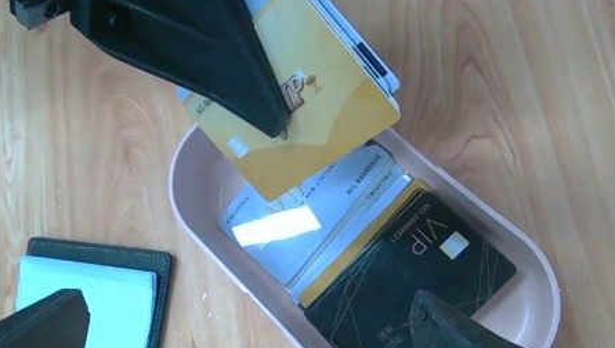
[request] Say the depth of the surface at (534,192).
[reply] approximately 29.0 centimeters
[request] How far is the surface at (541,232) from where the picture was taken?
[reply] approximately 28.4 centimeters
[request] Which of the two, the surface at (556,254) or the surface at (172,91), is further from the camera?
[reply] the surface at (172,91)
[request] Estimate the distance between the camera and the surface at (600,104).
[reply] approximately 29.3 centimeters
[request] Please determine whether the surface at (14,51) is closer to the camera than the surface at (473,236). Write 1 for yes and 0 for no.
[reply] 0
[request] I need the actual distance from the surface at (14,51) to the surface at (473,236), not the on-screen one.
[reply] approximately 33.3 centimeters
